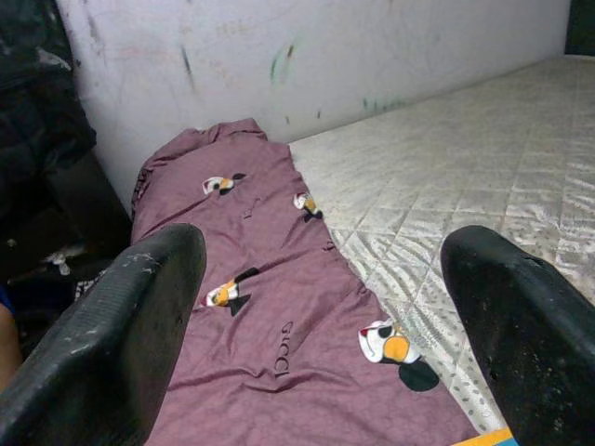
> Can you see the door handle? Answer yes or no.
No
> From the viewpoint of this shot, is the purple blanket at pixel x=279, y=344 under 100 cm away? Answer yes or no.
Yes
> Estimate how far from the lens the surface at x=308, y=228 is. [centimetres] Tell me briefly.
Somewhere near 82.6 cm.
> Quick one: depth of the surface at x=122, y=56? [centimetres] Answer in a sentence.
The camera is 112.2 cm from the surface at x=122, y=56.
